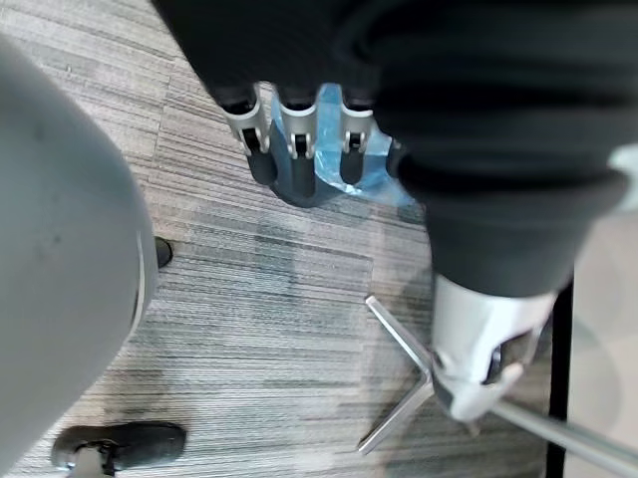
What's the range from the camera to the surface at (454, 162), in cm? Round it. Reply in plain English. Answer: 5 centimetres from the camera.
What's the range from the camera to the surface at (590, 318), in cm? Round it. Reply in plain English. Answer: 77 centimetres from the camera.
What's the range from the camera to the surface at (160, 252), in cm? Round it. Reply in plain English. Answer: 50 centimetres from the camera.
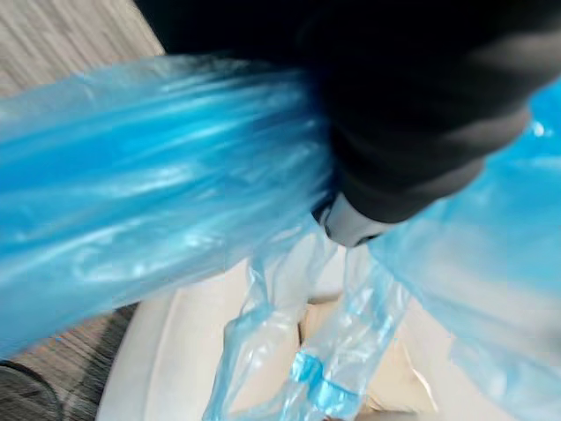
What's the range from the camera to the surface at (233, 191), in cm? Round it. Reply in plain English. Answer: 7 centimetres from the camera.
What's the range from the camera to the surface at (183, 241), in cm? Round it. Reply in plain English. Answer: 8 centimetres from the camera.
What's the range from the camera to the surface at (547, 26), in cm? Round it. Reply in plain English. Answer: 4 centimetres from the camera.
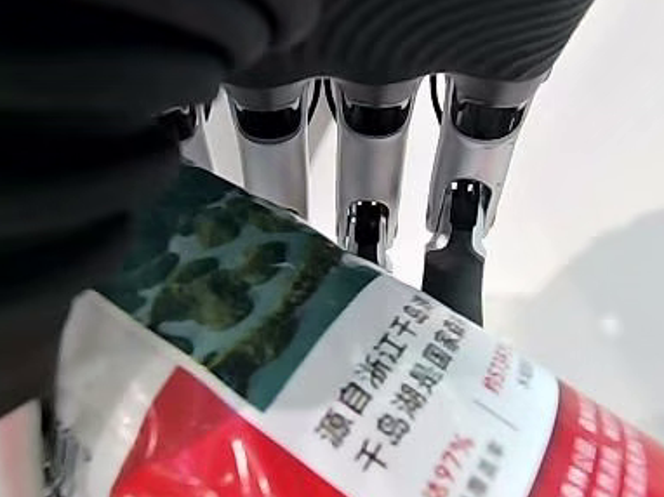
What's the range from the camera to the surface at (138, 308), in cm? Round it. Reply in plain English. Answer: 8 centimetres from the camera.
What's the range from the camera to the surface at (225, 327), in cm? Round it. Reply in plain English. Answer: 8 centimetres from the camera.
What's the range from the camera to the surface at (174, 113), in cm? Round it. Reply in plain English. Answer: 8 centimetres from the camera.
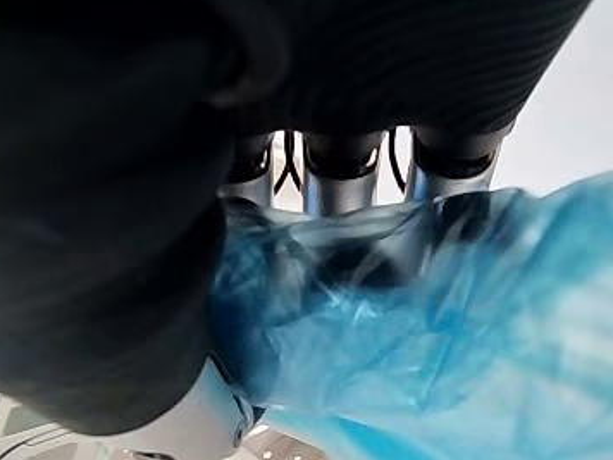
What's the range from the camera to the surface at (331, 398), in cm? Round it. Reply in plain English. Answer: 10 centimetres from the camera.
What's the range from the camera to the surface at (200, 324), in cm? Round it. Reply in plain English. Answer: 8 centimetres from the camera.
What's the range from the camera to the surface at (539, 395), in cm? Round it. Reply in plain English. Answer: 10 centimetres from the camera.
